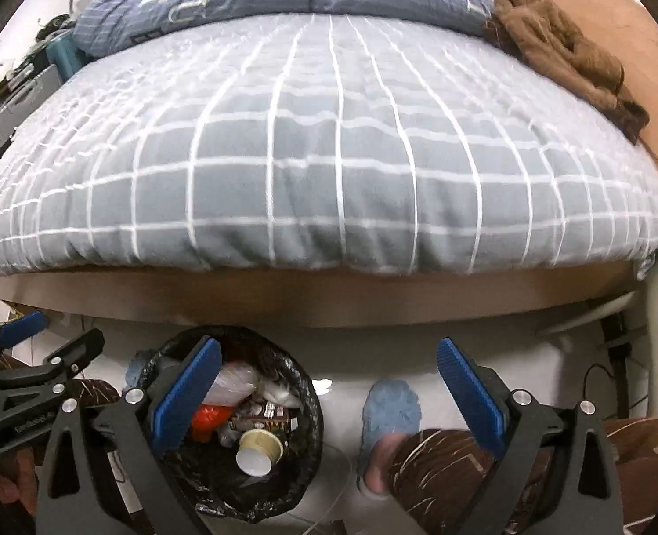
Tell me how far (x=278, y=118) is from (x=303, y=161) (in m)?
0.04

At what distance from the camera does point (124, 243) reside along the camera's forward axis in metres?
0.15

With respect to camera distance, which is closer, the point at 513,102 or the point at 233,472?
the point at 513,102

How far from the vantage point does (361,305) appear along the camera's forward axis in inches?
11.79

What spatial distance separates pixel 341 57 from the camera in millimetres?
244

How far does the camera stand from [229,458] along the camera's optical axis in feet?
1.33

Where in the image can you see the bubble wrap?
(237, 380)

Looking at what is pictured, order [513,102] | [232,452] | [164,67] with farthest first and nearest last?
[232,452], [164,67], [513,102]

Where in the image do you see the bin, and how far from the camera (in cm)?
[314, 412], 30.6 cm

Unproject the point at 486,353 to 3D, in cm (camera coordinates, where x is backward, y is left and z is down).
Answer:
(-58.0, -40.0, 21.8)

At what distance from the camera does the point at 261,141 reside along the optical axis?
151mm

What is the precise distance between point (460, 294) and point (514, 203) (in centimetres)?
15.9

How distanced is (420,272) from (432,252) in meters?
0.02

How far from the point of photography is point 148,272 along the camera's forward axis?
22.1 cm

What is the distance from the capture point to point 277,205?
155 millimetres

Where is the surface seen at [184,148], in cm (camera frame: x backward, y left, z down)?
(-14.5, 9.3, -7.7)

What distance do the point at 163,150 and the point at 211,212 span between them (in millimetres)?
62

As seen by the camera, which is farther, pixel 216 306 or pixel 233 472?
pixel 233 472

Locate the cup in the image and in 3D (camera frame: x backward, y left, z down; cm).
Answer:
(259, 452), at (-38.3, 12.2, 32.3)

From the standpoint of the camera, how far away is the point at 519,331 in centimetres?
60.4
